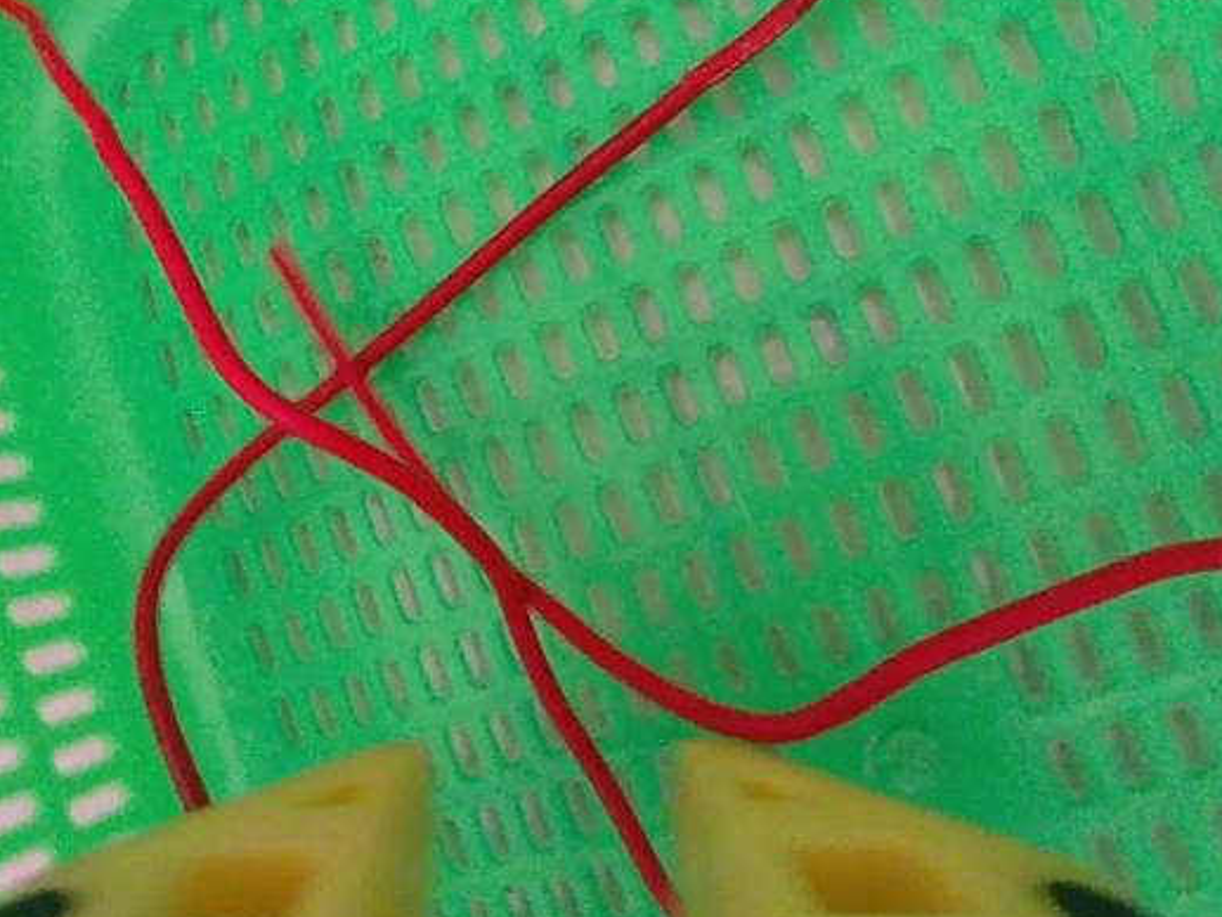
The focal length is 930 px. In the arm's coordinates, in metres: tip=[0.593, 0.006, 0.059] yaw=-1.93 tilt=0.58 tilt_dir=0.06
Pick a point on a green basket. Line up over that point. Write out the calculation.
Green basket: pixel (920, 336)
Spot straight below the gripper: (613, 715)
Gap right in the image ≈ 0.040 m
Gap up in the image ≈ 0.048 m
Image right, in the arm's axes = (cos(yaw), sin(yaw)) = (cos(-1.93), sin(-1.93)) = (-0.352, -0.936)
Image up, in the arm's axes = (-sin(yaw), cos(yaw)) = (0.936, -0.352)
Move = gap right × image right + gap up × image up = 0.040 × (-0.352, -0.936) + 0.048 × (0.936, -0.352) = (0.031, -0.054) m
New position = tip + move = (0.593, 0.006) + (0.031, -0.054) = (0.624, -0.048) m
Length of the move = √(0.031² + (-0.054)²) = 0.062 m
Lined up already (within 0.02 m)? 0.062 ≥ 0.02, so no
